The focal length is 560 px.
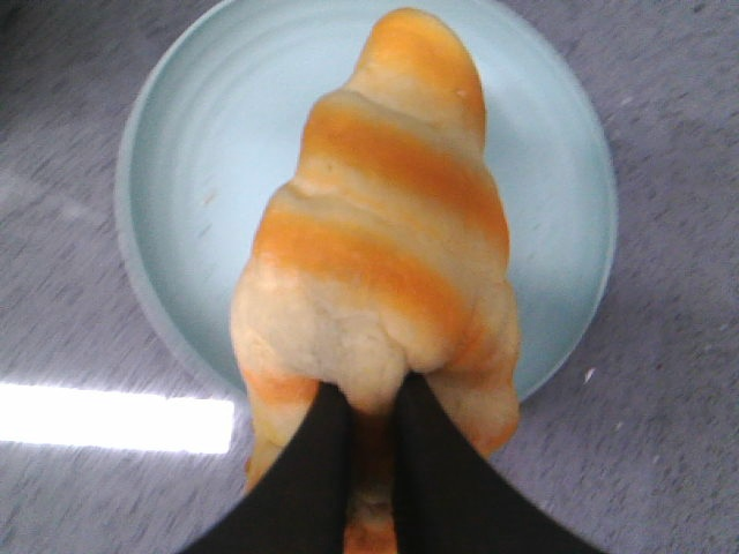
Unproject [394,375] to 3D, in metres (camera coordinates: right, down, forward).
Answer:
(0.004, 0.021, 0.107)

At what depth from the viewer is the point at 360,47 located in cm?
26.0

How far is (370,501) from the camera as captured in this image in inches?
4.27

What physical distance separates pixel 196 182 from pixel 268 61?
62 mm

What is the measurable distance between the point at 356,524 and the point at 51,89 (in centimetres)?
22.5

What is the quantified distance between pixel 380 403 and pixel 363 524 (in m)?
0.025

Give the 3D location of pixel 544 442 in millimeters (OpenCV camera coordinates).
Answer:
(80, 84, 268)

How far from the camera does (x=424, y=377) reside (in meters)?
0.111

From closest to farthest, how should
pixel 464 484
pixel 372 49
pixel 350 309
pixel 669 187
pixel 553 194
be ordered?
1. pixel 464 484
2. pixel 350 309
3. pixel 372 49
4. pixel 553 194
5. pixel 669 187

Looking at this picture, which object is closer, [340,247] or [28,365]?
[340,247]

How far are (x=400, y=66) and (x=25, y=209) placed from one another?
187 millimetres

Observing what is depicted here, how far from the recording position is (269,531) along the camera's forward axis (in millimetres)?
65

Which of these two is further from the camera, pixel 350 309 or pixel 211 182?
pixel 211 182

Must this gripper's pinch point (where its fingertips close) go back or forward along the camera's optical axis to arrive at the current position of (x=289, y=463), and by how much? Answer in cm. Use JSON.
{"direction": "back", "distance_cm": 3.6}

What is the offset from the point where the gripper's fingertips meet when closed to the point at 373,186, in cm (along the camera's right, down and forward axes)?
(-0.1, -4.8, 0.1)

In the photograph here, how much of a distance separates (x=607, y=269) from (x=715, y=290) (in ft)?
0.267

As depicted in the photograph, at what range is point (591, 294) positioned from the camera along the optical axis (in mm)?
244

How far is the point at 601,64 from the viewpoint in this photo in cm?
28.5

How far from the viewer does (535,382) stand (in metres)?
0.238

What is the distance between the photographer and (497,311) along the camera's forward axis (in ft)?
0.401

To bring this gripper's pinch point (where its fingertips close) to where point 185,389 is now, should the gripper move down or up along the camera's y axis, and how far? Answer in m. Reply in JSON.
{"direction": "down", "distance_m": 0.021}

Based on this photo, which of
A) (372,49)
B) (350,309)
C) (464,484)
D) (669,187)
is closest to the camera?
(464,484)

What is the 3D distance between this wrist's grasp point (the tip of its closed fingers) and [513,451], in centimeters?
17.0

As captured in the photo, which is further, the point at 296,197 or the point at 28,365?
the point at 28,365

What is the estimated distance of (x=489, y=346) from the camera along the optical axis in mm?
120

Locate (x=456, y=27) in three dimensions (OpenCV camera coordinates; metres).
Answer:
(0.037, -0.106, 0.253)
